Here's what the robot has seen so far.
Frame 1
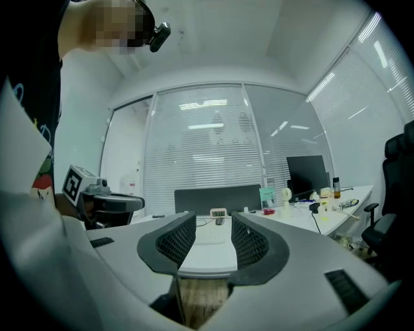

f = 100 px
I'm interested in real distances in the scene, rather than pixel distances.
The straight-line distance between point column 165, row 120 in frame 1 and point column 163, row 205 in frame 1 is 989 mm.
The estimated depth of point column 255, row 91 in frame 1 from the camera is 1131 mm.
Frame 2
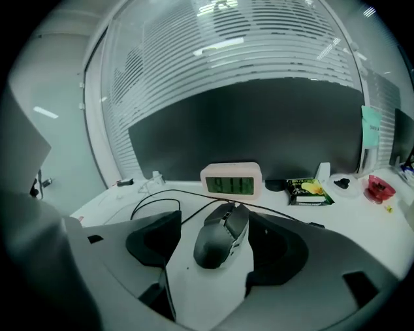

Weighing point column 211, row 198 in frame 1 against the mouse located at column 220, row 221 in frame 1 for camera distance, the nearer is the mouse located at column 220, row 221 in frame 1.
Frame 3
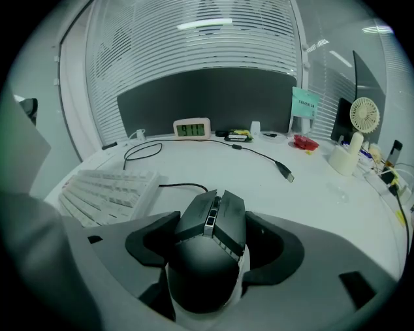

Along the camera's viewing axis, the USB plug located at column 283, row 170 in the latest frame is 168 mm out.
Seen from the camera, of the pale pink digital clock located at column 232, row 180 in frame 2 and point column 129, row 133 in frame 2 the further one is point column 129, row 133 in frame 2.
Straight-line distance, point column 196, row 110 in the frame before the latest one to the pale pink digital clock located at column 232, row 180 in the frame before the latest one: 187 mm.
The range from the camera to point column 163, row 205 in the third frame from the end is 911 mm.
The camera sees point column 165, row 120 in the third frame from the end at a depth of 1121 mm.
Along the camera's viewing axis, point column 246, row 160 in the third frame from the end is 962 mm out.
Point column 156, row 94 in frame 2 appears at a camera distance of 304 mm.
